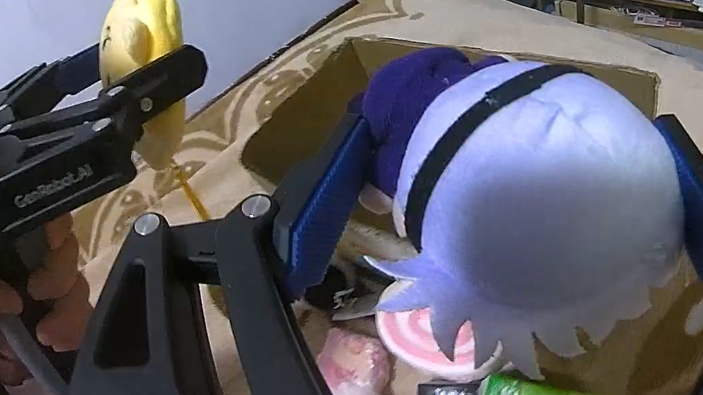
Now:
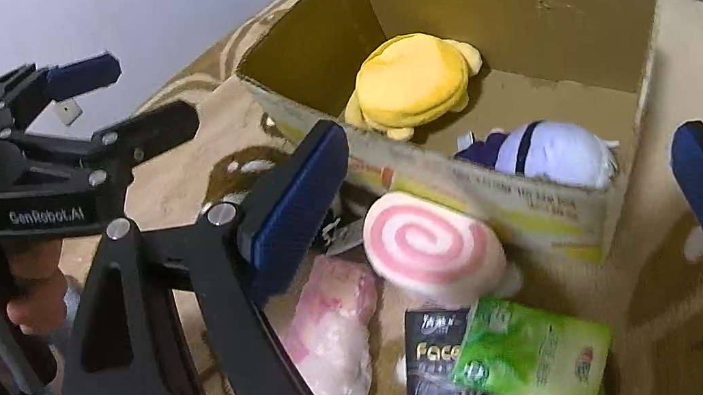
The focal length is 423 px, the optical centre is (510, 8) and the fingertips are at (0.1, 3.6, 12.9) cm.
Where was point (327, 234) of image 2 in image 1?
[339, 298]
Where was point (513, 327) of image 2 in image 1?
out of view
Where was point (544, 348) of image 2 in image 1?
out of view
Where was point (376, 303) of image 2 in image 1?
[389, 374]
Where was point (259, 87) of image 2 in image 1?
[261, 176]
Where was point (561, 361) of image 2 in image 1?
out of view
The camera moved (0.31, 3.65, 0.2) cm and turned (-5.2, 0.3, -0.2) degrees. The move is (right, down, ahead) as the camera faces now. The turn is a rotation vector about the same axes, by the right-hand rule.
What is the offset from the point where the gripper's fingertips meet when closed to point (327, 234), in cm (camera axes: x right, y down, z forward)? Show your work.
Same point in image 1: (339, 298)
Lens distortion: too large to triangulate
Depth by eye ≈ 23.7 cm
Right of the camera ≈ -12.5 cm
Down from the camera ≈ 15.4 cm
Offset = (right, down, depth) - fingertips = (-12.5, 15.4, 23.7) - (0.1, 3.6, 12.9) = (-12.6, 11.8, 10.8) cm
If I closed now, would that point be between the fingertips? no
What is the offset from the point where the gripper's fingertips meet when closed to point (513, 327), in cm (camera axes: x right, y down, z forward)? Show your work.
Same point in image 1: out of view, so can't triangulate
Depth by eye ≈ 16.4 cm
Right of the camera ≈ 0.1 cm
Down from the camera ≈ 15.7 cm
Offset = (right, down, depth) - fingertips = (0.1, 15.7, 16.4) - (0.1, 3.6, 12.9) = (0.0, 12.1, 3.5) cm
If I closed now, would that point be between the fingertips? no
